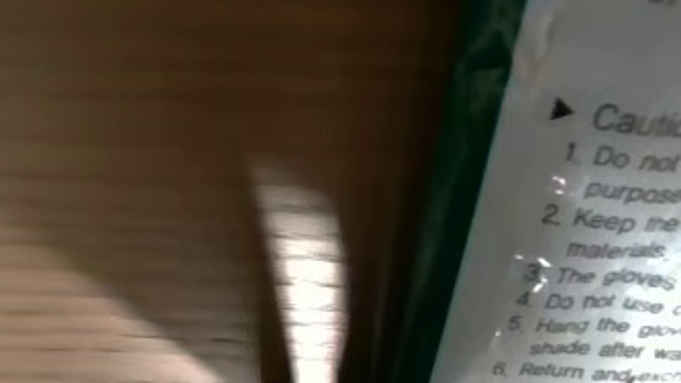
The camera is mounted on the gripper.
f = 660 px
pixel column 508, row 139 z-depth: 68 millimeters
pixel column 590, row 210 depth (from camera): 72 millimeters
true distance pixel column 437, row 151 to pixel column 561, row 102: 13 millimeters
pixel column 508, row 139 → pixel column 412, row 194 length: 13 millimeters
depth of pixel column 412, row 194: 75 millimeters
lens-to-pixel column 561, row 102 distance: 65 millimeters
